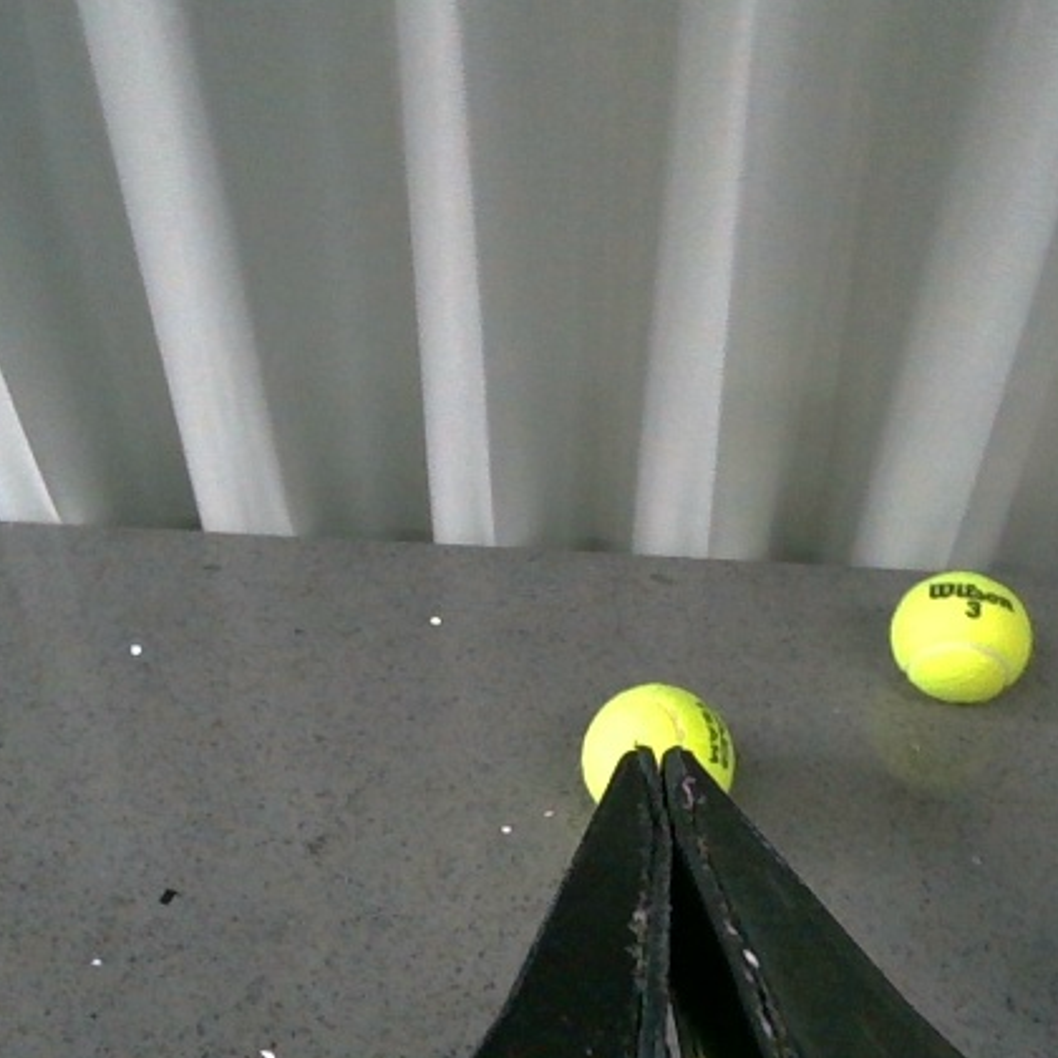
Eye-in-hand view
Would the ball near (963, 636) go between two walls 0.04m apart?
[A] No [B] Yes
A

